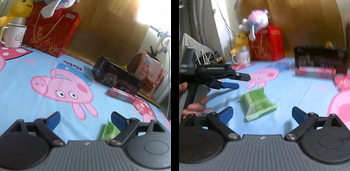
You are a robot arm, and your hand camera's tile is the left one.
[request] how much behind the black box at [116, 77] is the spot at pixel [141, 30]
(Unit: cm) Format: JSON
[reply] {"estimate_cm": 7.7}
[request] how much behind the spot at pixel [111, 99] is the spot at pixel [143, 71]
(Unit: cm) Format: JSON
[reply] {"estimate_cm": 20.1}
[request] how much behind the spot at pixel [92, 97] is the spot at pixel [60, 35]
(Unit: cm) Format: JSON
[reply] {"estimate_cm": 8.3}
[request] how much behind the spot at pixel [112, 106] is the spot at pixel [114, 8]
(Unit: cm) Format: JSON
[reply] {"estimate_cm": 10.6}
[request] Give an estimate of the distance between the black box at [116, 77] and the spot at pixel [143, 71]. (Unit: cm) Format: JSON
[reply] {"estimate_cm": 26.6}
[request] Please give distance of the spot at pixel [141, 30] from the spot at pixel [92, 97]. (Unit: cm) Format: JSON
[reply] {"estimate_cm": 48.4}
[request] I need the actual distance from the spot at pixel [112, 106] to the spot at pixel [111, 99], not the on-screen one. (Unit: cm) Format: JSON
[reply] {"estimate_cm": 3.0}
